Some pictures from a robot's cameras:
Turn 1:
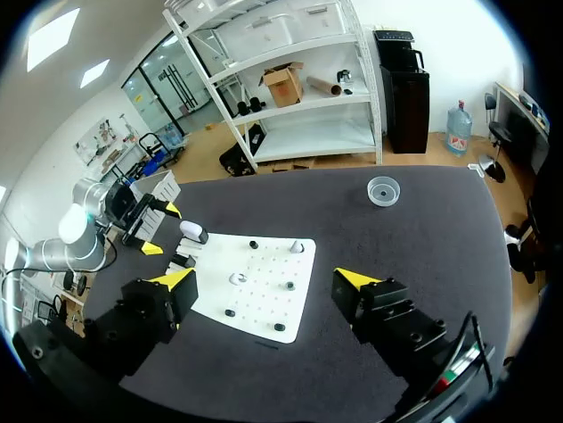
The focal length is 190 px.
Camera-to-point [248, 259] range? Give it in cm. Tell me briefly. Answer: In camera coordinates, point [248, 259] has a depth of 30.3 centimetres.
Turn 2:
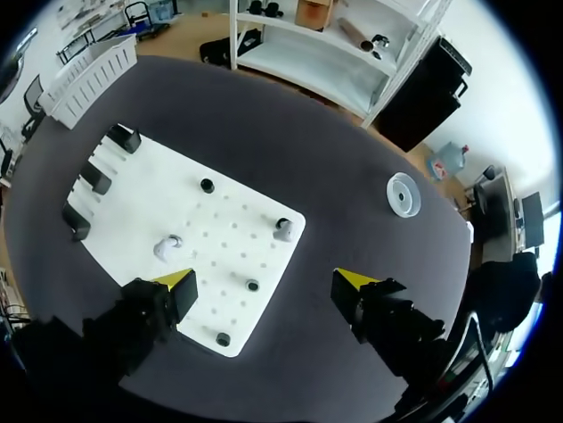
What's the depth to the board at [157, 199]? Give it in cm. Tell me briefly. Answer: The board at [157, 199] is at a depth of 16.1 centimetres.
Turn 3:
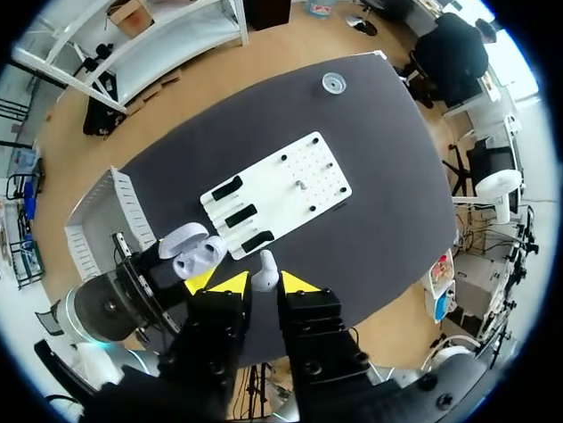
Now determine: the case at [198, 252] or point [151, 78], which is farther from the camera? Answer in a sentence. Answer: Of the two, the case at [198, 252] and point [151, 78], the farther is point [151, 78].
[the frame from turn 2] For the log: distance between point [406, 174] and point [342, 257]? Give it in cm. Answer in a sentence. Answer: A string stretched from point [406, 174] to point [342, 257] would measure 17.5 centimetres.
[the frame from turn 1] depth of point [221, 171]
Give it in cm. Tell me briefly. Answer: The depth of point [221, 171] is 205.1 centimetres.
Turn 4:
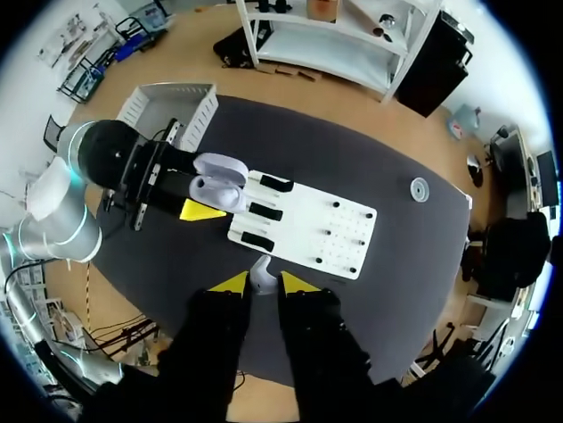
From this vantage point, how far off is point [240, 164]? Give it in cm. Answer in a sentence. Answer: As far as I can tell, point [240, 164] is 13.8 centimetres from the camera.
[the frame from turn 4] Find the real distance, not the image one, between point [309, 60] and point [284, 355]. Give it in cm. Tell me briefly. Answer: Point [309, 60] and point [284, 355] are 169.4 centimetres apart.
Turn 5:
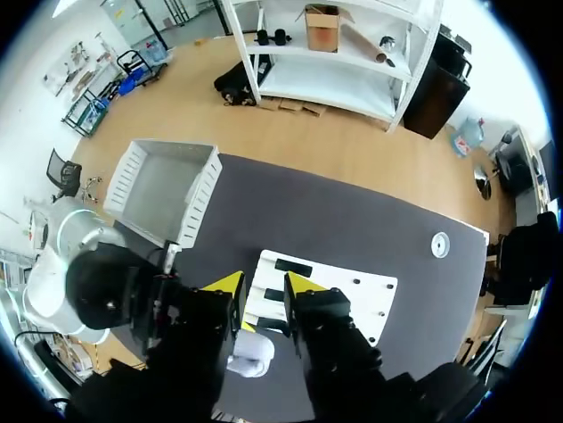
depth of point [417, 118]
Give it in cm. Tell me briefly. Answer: The camera is separated from point [417, 118] by 110.6 centimetres.
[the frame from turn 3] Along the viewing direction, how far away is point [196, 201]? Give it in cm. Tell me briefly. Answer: Looking through the camera, point [196, 201] is about 38.2 centimetres away.
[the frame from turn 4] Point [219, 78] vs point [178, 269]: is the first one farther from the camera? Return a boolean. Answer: true
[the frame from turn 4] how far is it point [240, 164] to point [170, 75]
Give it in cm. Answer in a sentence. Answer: The segment joining point [240, 164] and point [170, 75] has a length of 212.5 centimetres.
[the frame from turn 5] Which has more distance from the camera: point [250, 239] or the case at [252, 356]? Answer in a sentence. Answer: For the case at [252, 356] versus point [250, 239], the deeper object is point [250, 239].
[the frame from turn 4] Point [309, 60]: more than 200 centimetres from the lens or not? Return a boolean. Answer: false
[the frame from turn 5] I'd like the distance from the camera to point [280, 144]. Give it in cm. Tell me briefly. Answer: In camera coordinates, point [280, 144] has a depth of 129.1 centimetres.
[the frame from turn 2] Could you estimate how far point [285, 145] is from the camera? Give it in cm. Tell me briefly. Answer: Point [285, 145] appears at a camera distance of 21.0 centimetres.
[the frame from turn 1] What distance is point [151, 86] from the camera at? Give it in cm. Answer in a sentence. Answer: The estimated depth of point [151, 86] from the camera is 261.8 centimetres.
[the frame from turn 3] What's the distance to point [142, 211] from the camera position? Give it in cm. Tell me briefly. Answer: Measured from the camera, point [142, 211] is 37.6 centimetres away.
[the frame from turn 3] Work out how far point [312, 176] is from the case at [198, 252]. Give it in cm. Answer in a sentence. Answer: A straight line from point [312, 176] to the case at [198, 252] would be 30.1 centimetres long.
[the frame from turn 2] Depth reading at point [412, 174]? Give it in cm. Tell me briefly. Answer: The z-distance from the camera to point [412, 174] is 24.5 centimetres.
